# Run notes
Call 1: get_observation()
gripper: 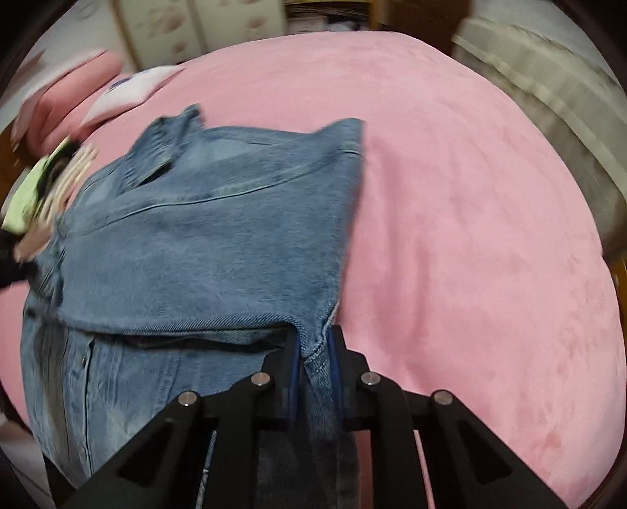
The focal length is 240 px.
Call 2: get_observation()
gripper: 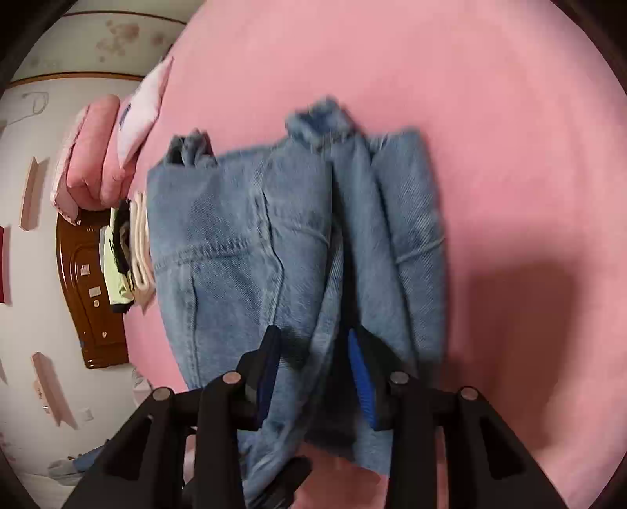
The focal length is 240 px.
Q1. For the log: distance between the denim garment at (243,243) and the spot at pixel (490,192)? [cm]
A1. 12.8 centimeters

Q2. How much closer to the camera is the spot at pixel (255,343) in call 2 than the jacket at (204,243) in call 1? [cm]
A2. 3.3 centimeters

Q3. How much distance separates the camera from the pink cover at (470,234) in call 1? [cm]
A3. 16.6 centimeters

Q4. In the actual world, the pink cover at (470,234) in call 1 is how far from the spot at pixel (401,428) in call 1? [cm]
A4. 16.9 centimeters

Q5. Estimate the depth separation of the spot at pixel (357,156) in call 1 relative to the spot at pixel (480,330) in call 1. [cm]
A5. 4.7 centimeters

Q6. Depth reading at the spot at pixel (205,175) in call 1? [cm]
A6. 19.9 centimeters

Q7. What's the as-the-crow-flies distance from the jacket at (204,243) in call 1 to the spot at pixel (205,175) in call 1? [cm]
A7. 8.1 centimeters

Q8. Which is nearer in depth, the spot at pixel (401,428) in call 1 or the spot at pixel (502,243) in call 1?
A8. The spot at pixel (401,428) in call 1

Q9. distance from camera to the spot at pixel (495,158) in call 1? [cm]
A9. 20.4 centimeters

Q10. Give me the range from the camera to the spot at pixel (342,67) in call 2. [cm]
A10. 11.6 centimeters

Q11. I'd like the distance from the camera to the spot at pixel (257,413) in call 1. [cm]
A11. 6.3 centimeters

